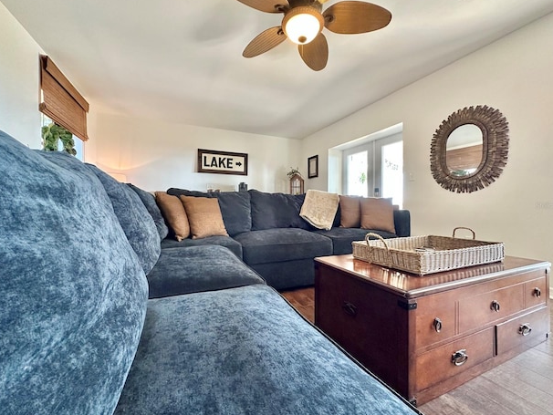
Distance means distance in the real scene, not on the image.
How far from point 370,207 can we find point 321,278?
1.68m

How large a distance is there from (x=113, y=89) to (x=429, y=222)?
4469 millimetres

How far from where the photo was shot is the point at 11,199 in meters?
0.27

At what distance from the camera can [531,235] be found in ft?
6.77

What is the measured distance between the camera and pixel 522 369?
1.08 metres

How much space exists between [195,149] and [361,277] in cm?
450

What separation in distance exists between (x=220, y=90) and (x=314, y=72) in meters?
1.32

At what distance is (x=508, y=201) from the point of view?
2209 mm

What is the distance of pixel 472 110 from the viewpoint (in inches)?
96.5

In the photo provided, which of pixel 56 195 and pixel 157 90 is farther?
pixel 157 90

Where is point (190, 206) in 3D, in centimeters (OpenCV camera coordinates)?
(-77, -1, 214)

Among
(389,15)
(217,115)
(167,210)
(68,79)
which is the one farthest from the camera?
(217,115)

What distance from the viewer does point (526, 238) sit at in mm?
2097

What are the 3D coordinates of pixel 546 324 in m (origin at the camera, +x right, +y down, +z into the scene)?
(1.46, 0.63, 1.29)

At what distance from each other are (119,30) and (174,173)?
270 centimetres

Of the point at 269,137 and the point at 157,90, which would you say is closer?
the point at 157,90

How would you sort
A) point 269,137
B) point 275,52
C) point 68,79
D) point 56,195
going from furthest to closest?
point 269,137, point 68,79, point 275,52, point 56,195

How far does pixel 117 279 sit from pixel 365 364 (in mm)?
1024

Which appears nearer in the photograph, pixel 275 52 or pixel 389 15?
pixel 389 15

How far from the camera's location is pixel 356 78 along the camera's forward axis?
2.97 metres

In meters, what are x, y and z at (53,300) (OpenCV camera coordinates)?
(-0.25, 0.10, 0.27)

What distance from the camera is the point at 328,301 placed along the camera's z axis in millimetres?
1239

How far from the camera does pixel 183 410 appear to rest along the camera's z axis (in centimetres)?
35
